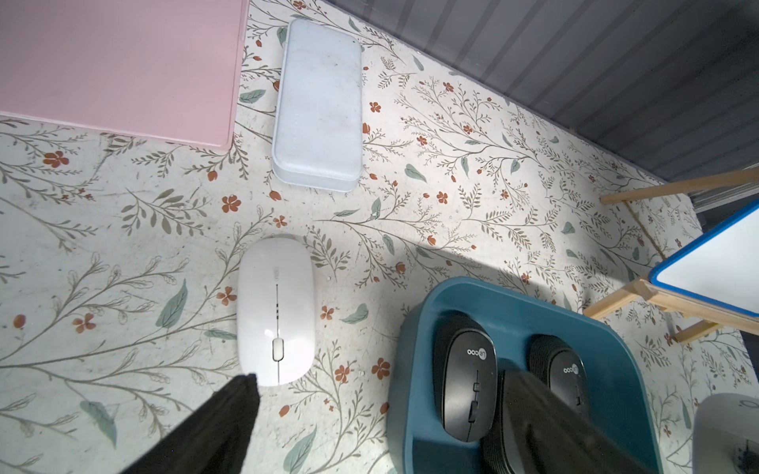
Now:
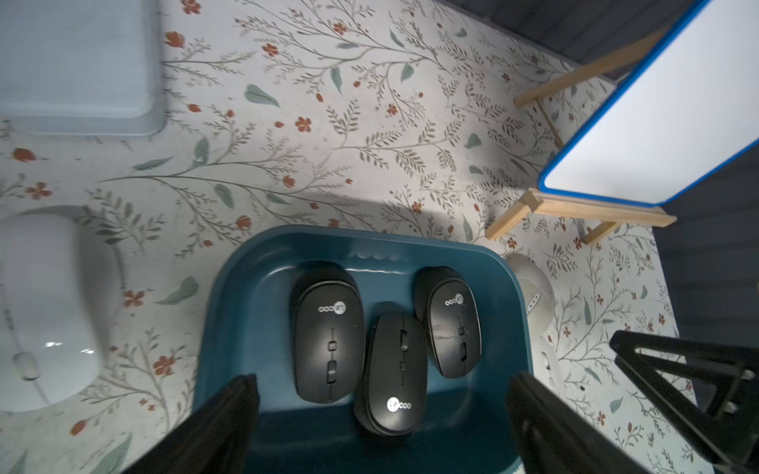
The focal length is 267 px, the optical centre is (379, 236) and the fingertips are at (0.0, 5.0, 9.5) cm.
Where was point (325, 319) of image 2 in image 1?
[471, 362]
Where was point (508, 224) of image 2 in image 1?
[609, 308]
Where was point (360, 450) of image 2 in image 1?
out of view
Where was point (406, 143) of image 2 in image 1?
[515, 222]
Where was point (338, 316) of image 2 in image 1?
[481, 361]
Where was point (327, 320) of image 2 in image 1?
[473, 363]
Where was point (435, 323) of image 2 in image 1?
[553, 387]
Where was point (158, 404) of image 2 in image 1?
[336, 406]
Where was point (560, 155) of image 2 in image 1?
[677, 256]
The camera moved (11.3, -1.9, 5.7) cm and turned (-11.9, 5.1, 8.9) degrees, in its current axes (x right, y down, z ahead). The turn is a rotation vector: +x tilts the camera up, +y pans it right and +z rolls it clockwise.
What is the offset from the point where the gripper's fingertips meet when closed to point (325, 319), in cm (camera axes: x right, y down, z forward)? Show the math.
In image 1: (471, 362)
Lens distortion: small
Corrected for the turn = (471, 362) rotated by (11.9, -5.1, -8.9) degrees = (453, 285)
Disparity in x = 453 - 325 = 128 px
Pixels from centre = 453 - 379 = 74 px
Depth = (focal length * move right - pixels from centre * move ahead) / disparity = (267 * 11.3 - 74 * 5.7) / 128 = (3017.1 - 421.8) / 128 = 2595.3 / 128 = 20.3 cm
Right of the camera ≈ -4.1 cm
Down from the camera ≈ 5.9 cm
Offset = (right, down, depth) - fingertips = (-4.1, 5.9, 20.3) - (0.0, 5.0, 9.5) = (-4.1, 0.9, 10.8) cm
Is that point where the fingertips would close? no
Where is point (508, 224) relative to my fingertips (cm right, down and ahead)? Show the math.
In image 1: (609, 308)
Lens distortion: small
Corrected for the turn = (609, 308) rotated by (11.9, -5.1, -8.9) degrees = (570, 217)
Disparity in x = 570 - 508 = 62 px
Pixels from centre = 570 - 379 = 191 px
Depth = (focal length * move right - pixels from centre * move ahead) / disparity = (267 * 11.3 - 191 * 5.7) / 62 = (3017.1 - 1088.7) / 62 = 1928.4 / 62 = 31.1 cm
Right of the camera = (x - centre x) * depth / focal length = (508 - 379) * 31.1 / 267 = 15.0 cm
Down from the camera = (y - centre y) * depth / focal length = (224 - 236) * 31.1 / 267 = -1.4 cm
Offset = (right, down, depth) - fingertips = (15.0, -1.4, 31.1) - (0.0, 5.0, 9.5) = (15.0, -6.4, 21.6) cm
Is that point where the fingertips would close? no
